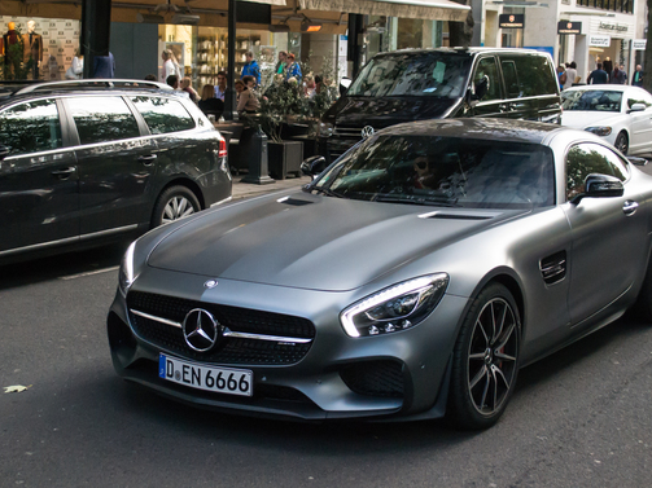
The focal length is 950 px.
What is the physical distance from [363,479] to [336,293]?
2.65ft

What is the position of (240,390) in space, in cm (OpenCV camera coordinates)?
(-38, 65, 422)

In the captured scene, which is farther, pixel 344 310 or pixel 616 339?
pixel 616 339

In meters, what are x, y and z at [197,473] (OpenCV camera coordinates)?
(-0.54, 0.97, 4.00)

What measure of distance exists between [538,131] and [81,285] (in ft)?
13.3

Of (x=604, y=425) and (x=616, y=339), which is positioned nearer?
(x=604, y=425)

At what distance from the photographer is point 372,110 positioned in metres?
13.6

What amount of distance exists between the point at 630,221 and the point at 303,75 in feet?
44.8

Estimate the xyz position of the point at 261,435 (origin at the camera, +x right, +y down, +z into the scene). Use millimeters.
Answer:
(-302, 895, 4427)

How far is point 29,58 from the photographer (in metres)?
19.2

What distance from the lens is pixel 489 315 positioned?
14.9 feet

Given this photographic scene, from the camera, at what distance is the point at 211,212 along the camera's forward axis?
18.2ft

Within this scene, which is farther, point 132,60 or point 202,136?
point 132,60

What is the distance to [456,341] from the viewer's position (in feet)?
14.1

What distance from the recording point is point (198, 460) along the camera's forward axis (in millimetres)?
4137

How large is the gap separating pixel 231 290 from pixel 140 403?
3.21 feet

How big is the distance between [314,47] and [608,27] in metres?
29.4

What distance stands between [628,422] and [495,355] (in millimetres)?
772

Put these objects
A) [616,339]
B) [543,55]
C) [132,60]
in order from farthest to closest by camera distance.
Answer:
[132,60], [543,55], [616,339]

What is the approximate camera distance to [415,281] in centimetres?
428

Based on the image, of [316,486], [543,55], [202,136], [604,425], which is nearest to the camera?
[316,486]

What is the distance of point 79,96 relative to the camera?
8452 mm

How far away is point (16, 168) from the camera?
25.2ft
